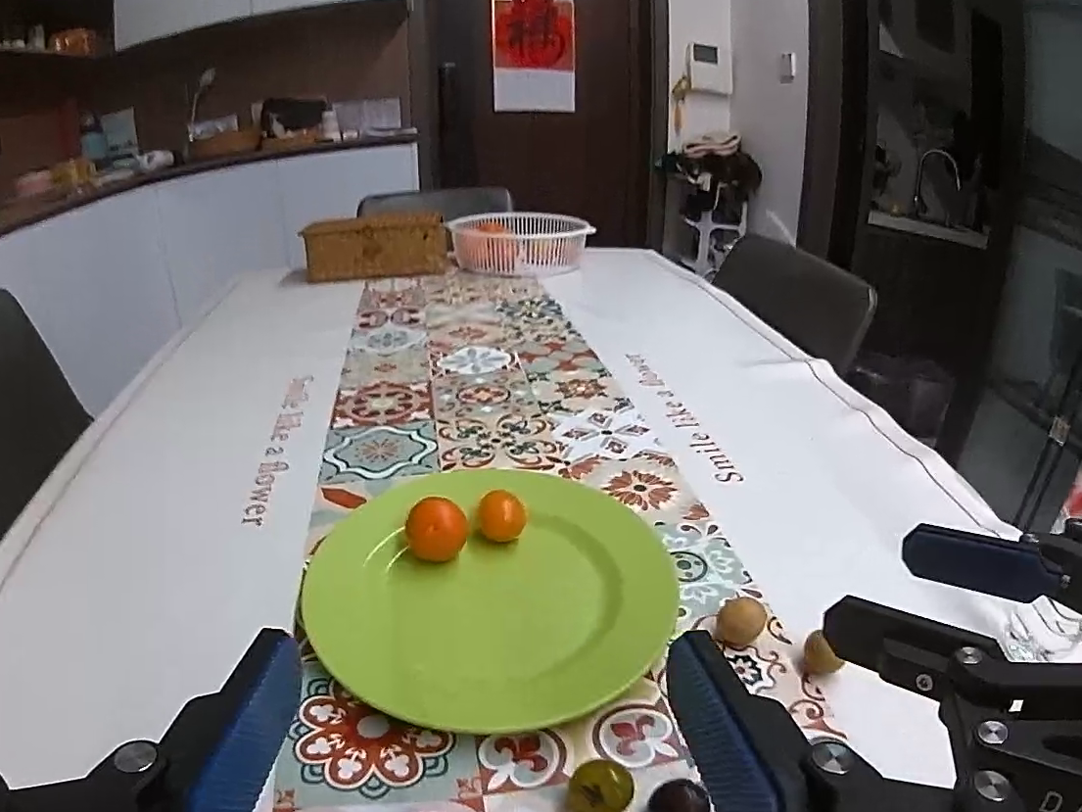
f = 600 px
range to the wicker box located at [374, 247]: 989 millimetres
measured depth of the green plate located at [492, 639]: 327 millimetres
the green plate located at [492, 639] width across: 216 millimetres
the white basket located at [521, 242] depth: 953 millimetres
